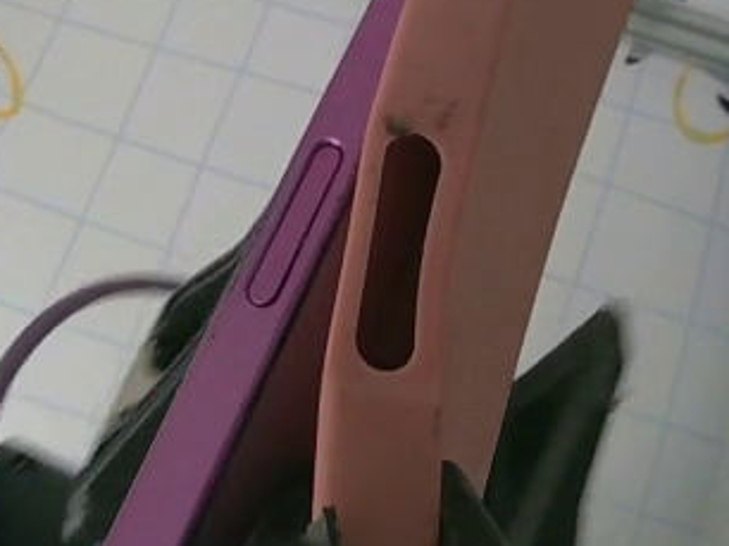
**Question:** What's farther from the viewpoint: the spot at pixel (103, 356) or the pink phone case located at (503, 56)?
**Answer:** The spot at pixel (103, 356) is the more distant one.

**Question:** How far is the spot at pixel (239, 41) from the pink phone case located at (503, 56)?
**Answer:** That's roughly 0.740 m.

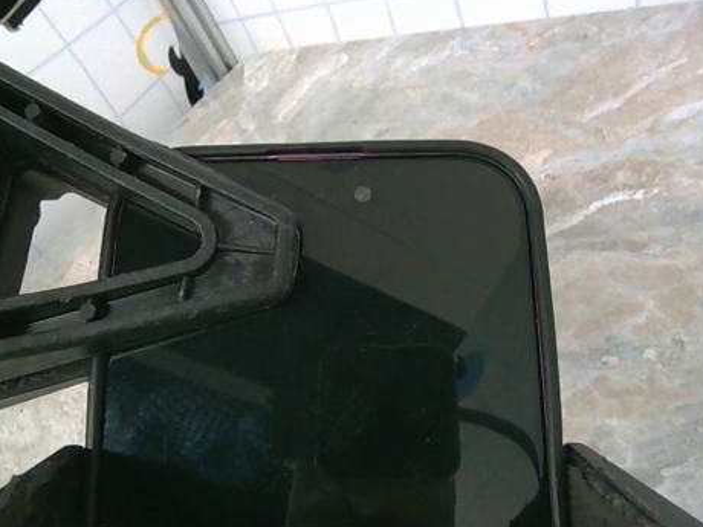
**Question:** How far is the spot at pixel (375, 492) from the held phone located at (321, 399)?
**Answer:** That's roughly 0.016 m.

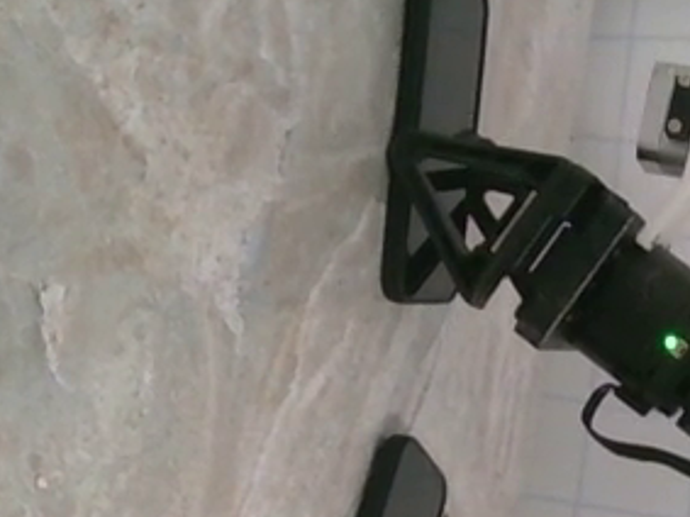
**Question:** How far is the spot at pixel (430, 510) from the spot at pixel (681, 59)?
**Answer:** That's roughly 0.471 m.

